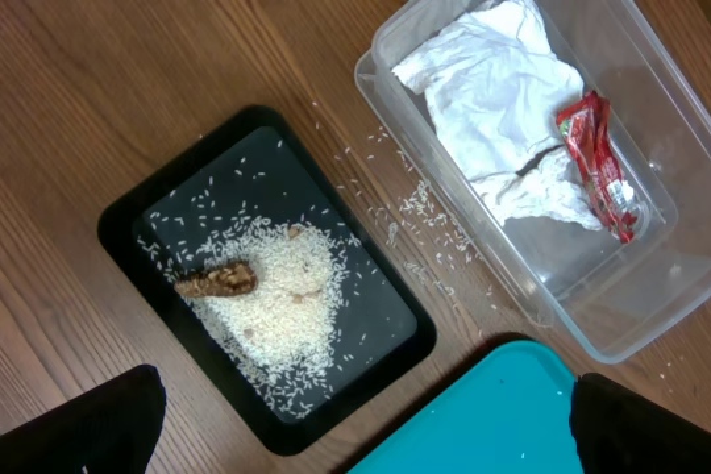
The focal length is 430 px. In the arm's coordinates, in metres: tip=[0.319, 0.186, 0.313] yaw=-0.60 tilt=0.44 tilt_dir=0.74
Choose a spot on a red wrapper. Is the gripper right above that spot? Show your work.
Red wrapper: pixel (583, 119)
Where the gripper would land: (334, 264)
Gap right in the image ≈ 0.220 m
Gap up in the image ≈ 0.135 m
Image right, in the arm's axes = (cos(yaw), sin(yaw)) = (cos(-0.60), sin(-0.60)) = (0.825, -0.565)
Image up, in the arm's axes = (-sin(yaw), cos(yaw)) = (0.565, 0.825)
Move = gap right × image right + gap up × image up = 0.220 × (0.825, -0.565) + 0.135 × (0.565, 0.825) = (0.258, -0.013) m
Target = tip + move = (0.319, 0.186) + (0.258, -0.013) = (0.577, 0.173) m
Length of the move = √(0.258² + (-0.013)²) = 0.258 m
Lined up (within 0.02 m)? 0.258 ≥ 0.02, so no
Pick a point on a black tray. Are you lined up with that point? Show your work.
Black tray: pixel (387, 336)
Where the gripper would land: (334, 264)
Gap right in the image ≈ 0.052 m
Gap up in the image ≈ -0.070 m
Image right, in the arm's axes = (cos(yaw), sin(yaw)) = (cos(-0.60), sin(-0.60)) = (0.825, -0.565)
Image up, in the arm's axes = (-sin(yaw), cos(yaw)) = (0.565, 0.825)
Move = gap right × image right + gap up × image up = 0.052 × (0.825, -0.565) + (-0.070) × (0.565, 0.825) = (0.003, -0.087) m
Target = tip + move = (0.319, 0.186) + (0.003, -0.087) = (0.322, 0.099) m
Length of the move = √(0.003² + (-0.087)²) = 0.087 m
Lined up (within 0.02 m)? 0.087 ≥ 0.02, so no
